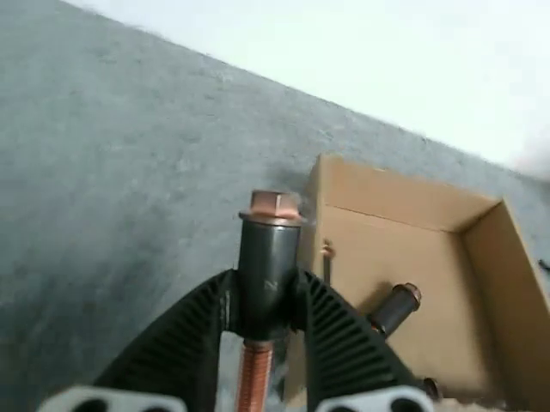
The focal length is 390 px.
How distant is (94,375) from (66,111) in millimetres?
210

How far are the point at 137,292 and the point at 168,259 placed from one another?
28 millimetres

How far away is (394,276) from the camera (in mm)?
283

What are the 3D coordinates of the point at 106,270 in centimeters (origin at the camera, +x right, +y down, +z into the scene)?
(-10.6, 3.8, 23.2)

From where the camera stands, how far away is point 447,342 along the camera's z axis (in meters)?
0.258

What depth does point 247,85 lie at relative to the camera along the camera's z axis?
39.8 cm

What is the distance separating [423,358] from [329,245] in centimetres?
9.4

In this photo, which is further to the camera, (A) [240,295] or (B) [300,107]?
(B) [300,107]

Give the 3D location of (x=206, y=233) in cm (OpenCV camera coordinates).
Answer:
(-5.4, 1.8, 26.8)

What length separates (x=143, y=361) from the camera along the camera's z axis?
83 mm

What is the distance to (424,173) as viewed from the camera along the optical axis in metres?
0.380

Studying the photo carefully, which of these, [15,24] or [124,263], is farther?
[15,24]

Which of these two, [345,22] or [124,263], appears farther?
[345,22]

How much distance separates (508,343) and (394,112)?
9.77 inches

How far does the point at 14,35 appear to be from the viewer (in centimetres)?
35.1

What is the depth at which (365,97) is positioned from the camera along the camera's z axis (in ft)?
1.333

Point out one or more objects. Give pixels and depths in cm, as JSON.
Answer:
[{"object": "copper bolt", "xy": [276, 207], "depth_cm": 12.0}, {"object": "dark sleeve", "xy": [268, 257], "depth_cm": 11.9}]

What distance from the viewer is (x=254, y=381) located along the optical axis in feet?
0.393
